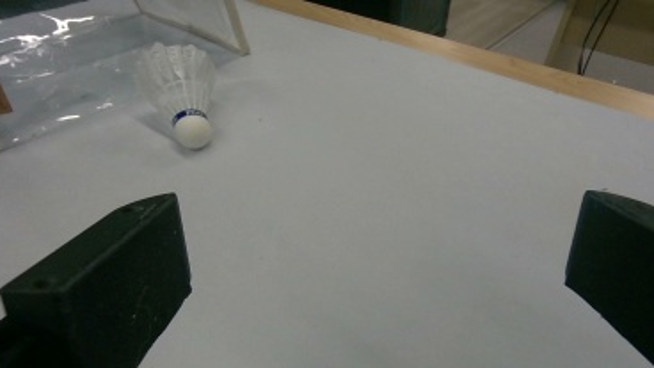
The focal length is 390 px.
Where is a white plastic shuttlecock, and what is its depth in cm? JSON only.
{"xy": [176, 66], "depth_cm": 29.3}
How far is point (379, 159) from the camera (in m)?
0.288
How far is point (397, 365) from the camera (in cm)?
17.9
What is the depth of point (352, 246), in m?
0.230
